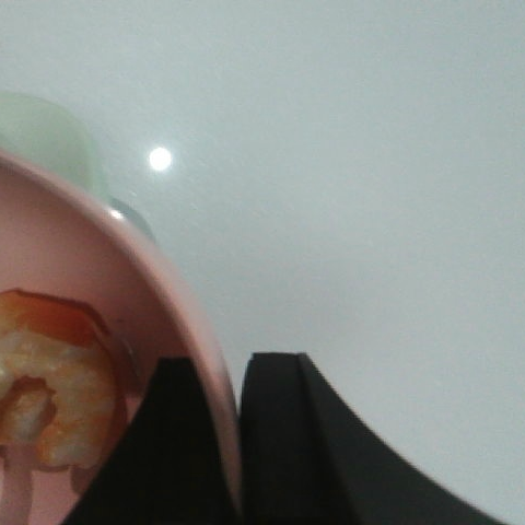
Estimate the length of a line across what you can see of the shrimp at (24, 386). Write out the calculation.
True size ≈ 4.5 cm
Opposite edges: (4, 292), (40, 462)
Apparent size = sqrt((40 - 4)^2 + (462 - 292)^2) = 174 px
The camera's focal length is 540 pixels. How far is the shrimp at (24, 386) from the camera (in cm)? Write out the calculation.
Distance = focal length * true size / apparent size = 540 * 4.5 / 174 = 14.0 cm
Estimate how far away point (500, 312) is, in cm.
25.8
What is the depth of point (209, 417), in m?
0.09
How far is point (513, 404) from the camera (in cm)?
24.7
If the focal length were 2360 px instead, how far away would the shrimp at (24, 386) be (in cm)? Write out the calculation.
Distance = focal length * true size / apparent size = 2360 * 4.5 / 174 = 61.0 cm
